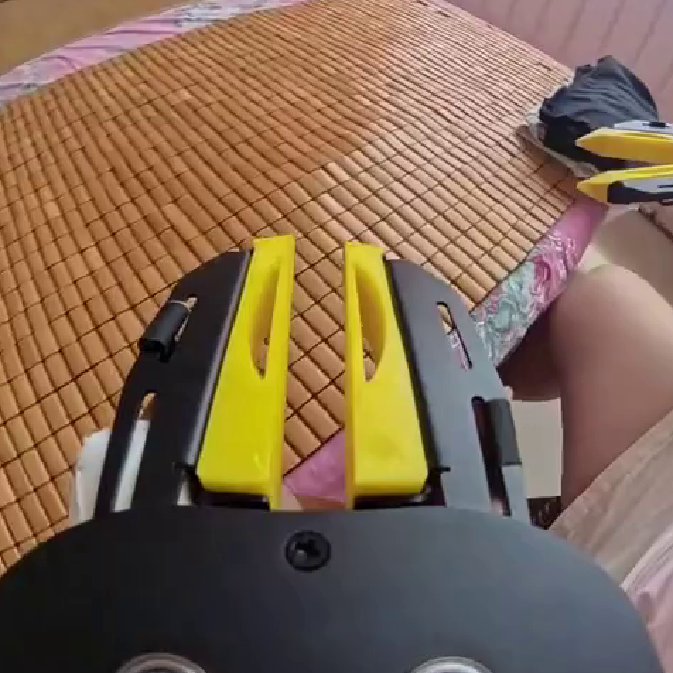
In this photo, does the surface at (513, 324) lie less than 6 in from the point the shot was taken from? (Y/N)
N

In this photo, does the surface at (499, 342) lie less than 30 in from the point the shot was taken from? (Y/N)
Y

In this photo, does the surface at (321, 535) lie less than 1 in from the point the shot was taken from? (Y/N)
N

In this photo, does the surface at (232, 528) lie less than 1.3 in from the point the shot was taken from? (Y/N)
N

In this photo, does the surface at (372, 546) lie less than 3.1 in from the point the shot was taken from? (Y/N)
Y

In this photo, does the surface at (369, 569) lie less than 3 in from the point the shot was taken from? (Y/N)
Y

